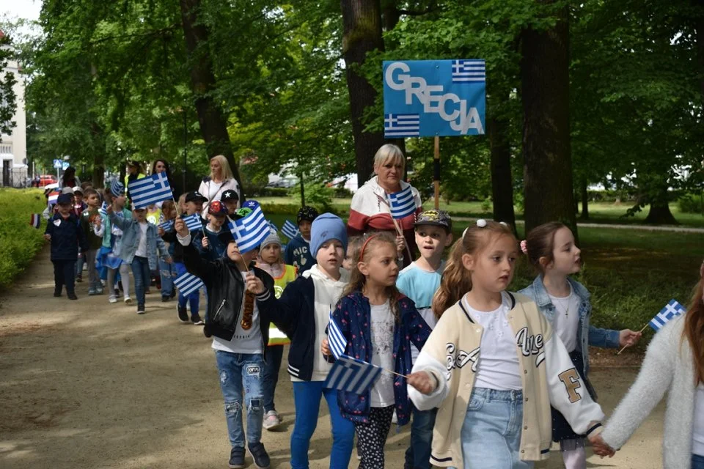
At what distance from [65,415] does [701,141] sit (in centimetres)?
1340

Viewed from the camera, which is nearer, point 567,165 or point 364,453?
point 364,453

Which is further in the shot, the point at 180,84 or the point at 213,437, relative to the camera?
the point at 180,84

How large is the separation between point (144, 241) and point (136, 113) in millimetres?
27877

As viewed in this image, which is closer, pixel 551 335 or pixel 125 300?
pixel 551 335

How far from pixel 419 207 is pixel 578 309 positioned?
111 inches

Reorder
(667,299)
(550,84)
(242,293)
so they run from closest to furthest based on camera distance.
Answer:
(242,293) → (667,299) → (550,84)

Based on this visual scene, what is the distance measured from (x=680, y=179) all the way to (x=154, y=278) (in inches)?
398

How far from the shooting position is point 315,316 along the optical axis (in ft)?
19.5

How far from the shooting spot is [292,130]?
2423 centimetres

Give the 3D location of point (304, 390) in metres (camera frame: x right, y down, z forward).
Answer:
(-0.29, 0.95, 5.96)

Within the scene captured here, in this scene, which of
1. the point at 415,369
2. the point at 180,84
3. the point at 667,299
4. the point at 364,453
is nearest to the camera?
the point at 415,369

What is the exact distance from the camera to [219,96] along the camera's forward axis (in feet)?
67.9

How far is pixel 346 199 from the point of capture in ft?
211

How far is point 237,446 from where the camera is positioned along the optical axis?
675 cm

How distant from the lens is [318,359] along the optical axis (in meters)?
5.94

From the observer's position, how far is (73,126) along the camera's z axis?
41.5m

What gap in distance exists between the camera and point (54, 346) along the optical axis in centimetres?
1144

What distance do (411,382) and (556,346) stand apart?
0.80m

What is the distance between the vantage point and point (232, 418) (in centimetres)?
674

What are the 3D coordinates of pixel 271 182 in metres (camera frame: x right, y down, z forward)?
(-5.99, -3.85, 72.75)

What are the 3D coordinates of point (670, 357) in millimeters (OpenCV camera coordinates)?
(1260, 489, 3857)

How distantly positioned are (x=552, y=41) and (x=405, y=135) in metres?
5.72
